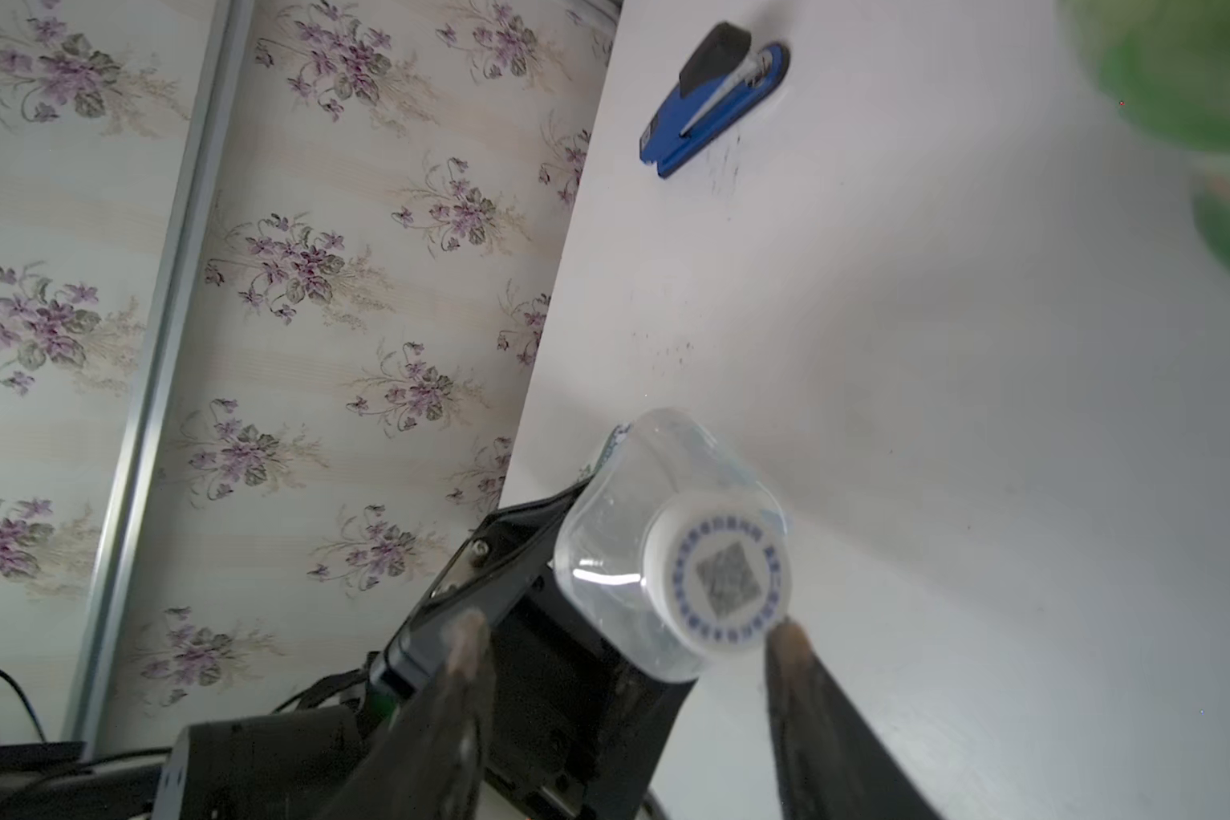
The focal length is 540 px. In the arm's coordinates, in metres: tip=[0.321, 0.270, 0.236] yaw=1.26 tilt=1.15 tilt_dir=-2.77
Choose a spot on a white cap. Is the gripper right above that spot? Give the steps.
White cap: at (724, 576)
Going straight down, the gripper lands at: (1086, 590)
Offset right in the picture ≈ -0.003 m
Offset up in the picture ≈ 0.012 m
Picture right, in the arm's axes = (cos(yaw), sin(yaw)) = (cos(1.26), sin(1.26)) = (0.306, 0.952)
Picture up, in the arm's axes = (-sin(yaw), cos(yaw)) = (-0.952, 0.306)
Move = offset right * picture right + offset up * picture up = -0.003 * (0.306, 0.952) + 0.012 * (-0.952, 0.306) = (-0.012, 0.001) m
Goal = tip + move = (0.321, 0.270) + (-0.012, 0.001) = (0.309, 0.271) m
Distance to move = sqrt((-0.012)^2 + 0.001^2) = 0.012 m
Lined up (within 0.02 m)? 0.012 < 0.02, so yes
